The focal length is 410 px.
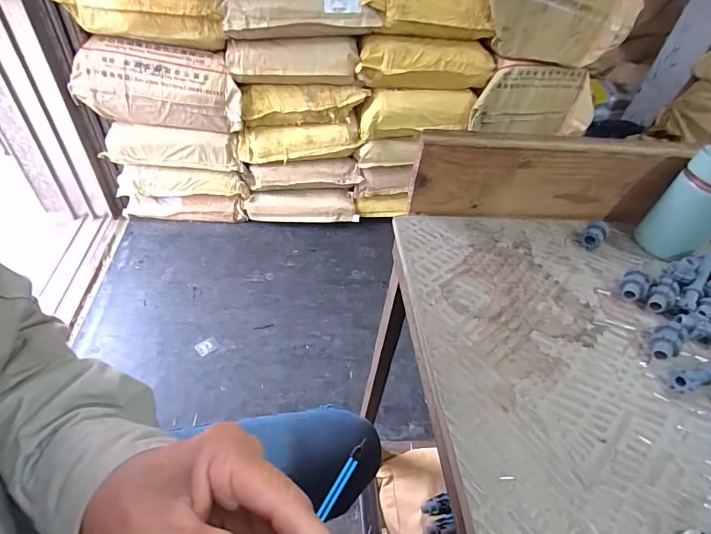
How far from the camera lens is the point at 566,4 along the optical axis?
113.0cm

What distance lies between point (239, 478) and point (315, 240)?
1.351 m

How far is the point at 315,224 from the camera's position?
1.517 meters

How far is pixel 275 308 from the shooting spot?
4.198ft

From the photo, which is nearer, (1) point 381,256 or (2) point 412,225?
(2) point 412,225

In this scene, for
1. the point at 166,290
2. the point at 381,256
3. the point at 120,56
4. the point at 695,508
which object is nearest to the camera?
the point at 695,508

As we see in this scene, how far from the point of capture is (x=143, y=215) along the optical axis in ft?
4.744

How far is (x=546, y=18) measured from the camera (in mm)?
1149

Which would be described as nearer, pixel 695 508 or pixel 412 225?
pixel 695 508

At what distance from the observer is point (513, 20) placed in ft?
3.738

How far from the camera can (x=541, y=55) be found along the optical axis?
1.217m

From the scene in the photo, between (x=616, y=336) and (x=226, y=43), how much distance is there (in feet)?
3.959

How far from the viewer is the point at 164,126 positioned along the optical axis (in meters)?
1.266

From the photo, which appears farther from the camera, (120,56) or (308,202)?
(308,202)

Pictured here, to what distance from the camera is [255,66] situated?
3.897ft

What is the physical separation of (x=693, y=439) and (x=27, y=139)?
64.81 inches

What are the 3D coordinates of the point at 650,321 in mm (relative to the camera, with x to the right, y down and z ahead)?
(285, 53, 392)

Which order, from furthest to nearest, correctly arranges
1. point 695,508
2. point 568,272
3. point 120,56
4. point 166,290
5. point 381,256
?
point 381,256
point 166,290
point 120,56
point 568,272
point 695,508

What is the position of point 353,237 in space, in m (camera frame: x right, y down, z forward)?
(-0.008, -0.109, 1.525)

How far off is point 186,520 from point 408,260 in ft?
0.981

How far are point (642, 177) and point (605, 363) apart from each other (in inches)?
9.21

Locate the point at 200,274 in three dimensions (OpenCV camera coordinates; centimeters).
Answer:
(-51.3, 2.4, 134.2)

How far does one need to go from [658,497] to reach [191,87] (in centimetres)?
133.5
